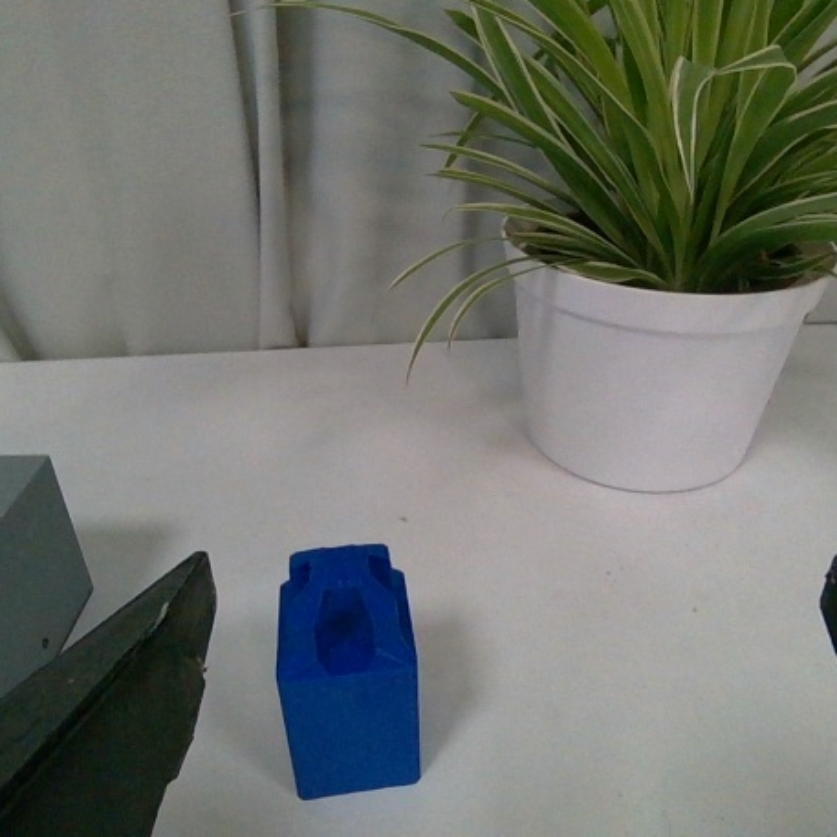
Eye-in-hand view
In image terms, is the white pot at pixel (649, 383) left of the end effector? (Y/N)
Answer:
N
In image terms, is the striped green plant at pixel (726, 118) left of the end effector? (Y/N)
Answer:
N
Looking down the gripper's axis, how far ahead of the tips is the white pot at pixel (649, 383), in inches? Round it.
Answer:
10 in
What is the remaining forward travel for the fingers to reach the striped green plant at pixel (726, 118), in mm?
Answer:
255 mm
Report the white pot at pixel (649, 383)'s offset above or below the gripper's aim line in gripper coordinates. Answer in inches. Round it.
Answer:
down by 4 in
